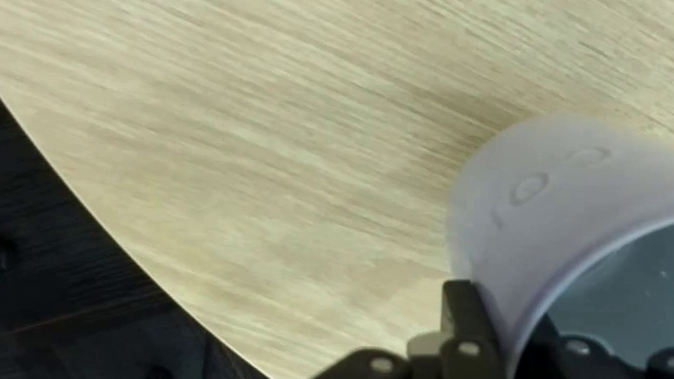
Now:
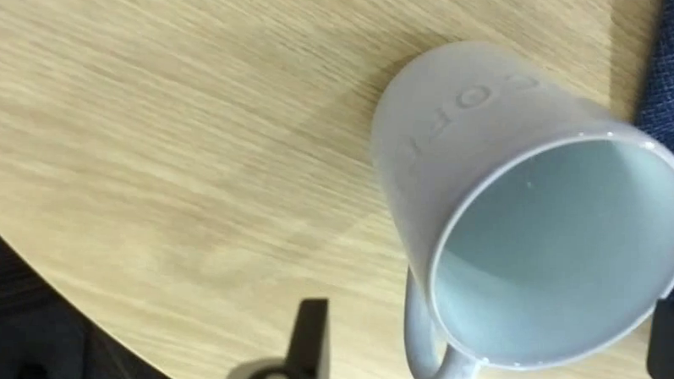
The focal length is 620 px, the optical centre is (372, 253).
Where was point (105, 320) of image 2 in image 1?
[193, 299]
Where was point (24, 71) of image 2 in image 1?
[103, 12]
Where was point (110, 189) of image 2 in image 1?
[195, 149]
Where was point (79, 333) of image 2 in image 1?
[200, 338]
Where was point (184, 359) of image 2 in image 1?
[277, 348]
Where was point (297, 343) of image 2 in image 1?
on the gripper
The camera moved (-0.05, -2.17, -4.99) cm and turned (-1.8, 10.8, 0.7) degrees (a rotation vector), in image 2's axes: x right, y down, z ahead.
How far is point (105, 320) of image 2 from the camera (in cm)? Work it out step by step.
In image 1: (193, 299)
Lens distortion: small
Corrected for the turn = (193, 299) rotated by (1.8, -10.8, -0.7) degrees = (58, 285)
Disparity in x = 58 - 105 = -47 px
Pixels from centre = 58 - 372 = -314 px
Depth = (focal length × move right - pixels from centre × move ahead) / disparity = (620 × (-0.05) - (-314) × (-4.99)) / (-47) = (-31 - 1566.86) / (-47) = -1597.86 / (-47) = 34.0 cm
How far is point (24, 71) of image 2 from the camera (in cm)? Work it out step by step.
In image 1: (103, 12)
Lens distortion: small
Corrected for the turn = (103, 12) rotated by (1.8, -10.8, -0.7) degrees = (-59, -35)
Disparity in y = -35 - 71 = -106 px
Pixels from centre = -35 - 253 = -288 px
Depth = (focal length × move down - pixels from centre × move ahead) / disparity = (620 × (-2.17) - (-288) × (-4.99)) / (-106) = (-1345.4 - 1437.12) / (-106) = -2782.52 / (-106) = 26.3 cm
